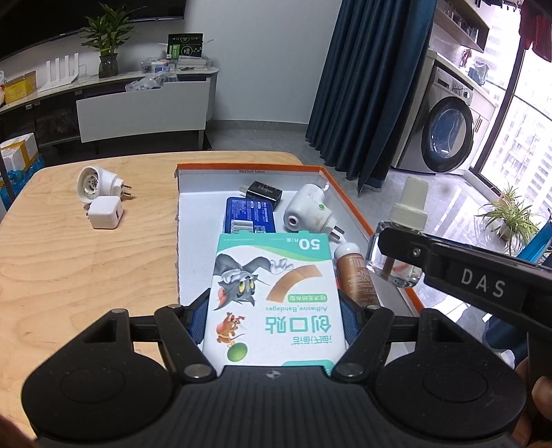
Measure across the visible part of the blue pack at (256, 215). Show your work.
Physical size ≈ 5.7 cm
Opposite edges: (225, 215), (273, 215)
Size in the image = 273 - 225 = 48 px
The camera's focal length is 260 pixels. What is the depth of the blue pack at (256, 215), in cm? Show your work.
Depth = focal length · physical size / size in the image = 260 · 5.7 / 48 = 30.9 cm
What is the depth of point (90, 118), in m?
0.81
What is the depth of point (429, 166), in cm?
133.2
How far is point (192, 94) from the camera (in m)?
0.94
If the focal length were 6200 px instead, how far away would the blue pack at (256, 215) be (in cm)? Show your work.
Depth = focal length · physical size / size in the image = 6200 · 5.7 / 48 = 736.2 cm
